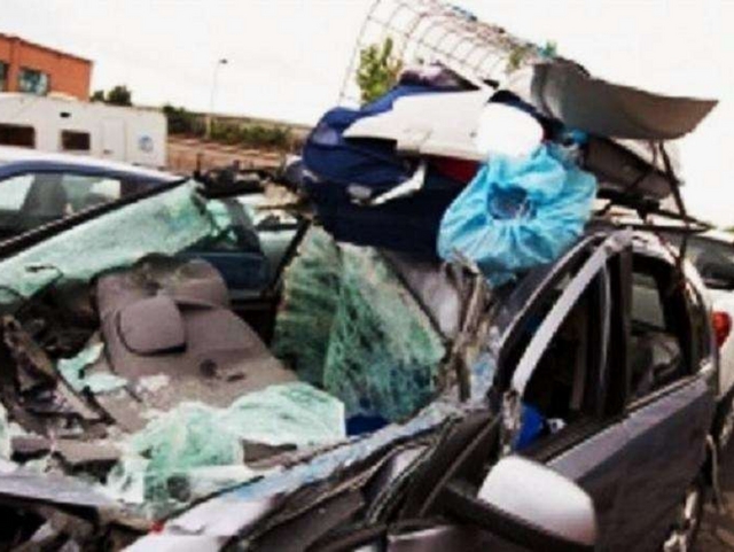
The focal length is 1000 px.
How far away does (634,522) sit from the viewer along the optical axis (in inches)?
129

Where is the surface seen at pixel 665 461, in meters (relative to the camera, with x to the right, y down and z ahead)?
(1.01, 0.63, 3.38)

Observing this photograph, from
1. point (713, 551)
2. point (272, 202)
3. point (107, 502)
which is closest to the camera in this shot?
point (107, 502)

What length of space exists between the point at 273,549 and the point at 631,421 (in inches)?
59.5

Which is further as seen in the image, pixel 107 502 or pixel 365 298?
pixel 365 298

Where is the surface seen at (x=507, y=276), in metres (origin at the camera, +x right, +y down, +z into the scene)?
(0.36, 0.00, 2.55)

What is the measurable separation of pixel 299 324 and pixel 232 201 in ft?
3.56

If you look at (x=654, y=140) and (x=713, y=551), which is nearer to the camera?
(x=654, y=140)

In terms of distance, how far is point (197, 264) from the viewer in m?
3.59

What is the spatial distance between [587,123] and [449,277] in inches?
21.7

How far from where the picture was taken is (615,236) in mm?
2998

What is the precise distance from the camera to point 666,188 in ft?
10.5

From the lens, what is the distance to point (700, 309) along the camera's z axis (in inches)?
156

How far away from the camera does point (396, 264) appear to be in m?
3.00

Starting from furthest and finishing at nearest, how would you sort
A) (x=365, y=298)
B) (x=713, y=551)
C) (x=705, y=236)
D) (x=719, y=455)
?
(x=705, y=236), (x=719, y=455), (x=713, y=551), (x=365, y=298)

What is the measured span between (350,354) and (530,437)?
27.7 inches

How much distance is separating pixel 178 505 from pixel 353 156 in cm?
117

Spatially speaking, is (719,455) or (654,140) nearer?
(654,140)

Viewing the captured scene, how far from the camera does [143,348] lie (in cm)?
290

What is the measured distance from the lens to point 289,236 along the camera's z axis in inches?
200

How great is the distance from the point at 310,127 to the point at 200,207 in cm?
87

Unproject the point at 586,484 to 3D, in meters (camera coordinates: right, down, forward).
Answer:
(0.60, 0.57, 2.73)

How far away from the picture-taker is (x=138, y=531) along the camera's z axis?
199 cm
